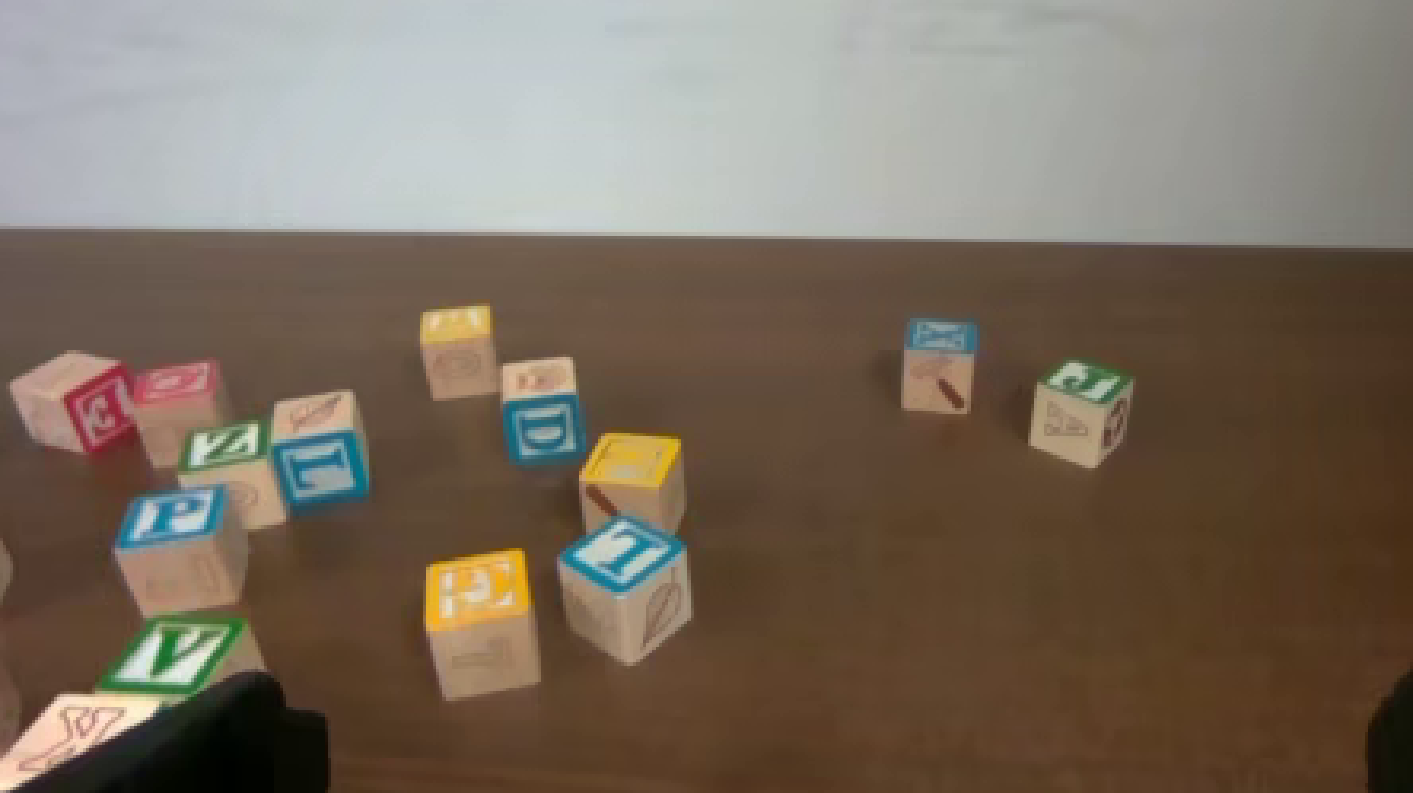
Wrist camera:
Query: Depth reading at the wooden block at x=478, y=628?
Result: 30.5 centimeters
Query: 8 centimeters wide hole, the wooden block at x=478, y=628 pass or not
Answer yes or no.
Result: Yes
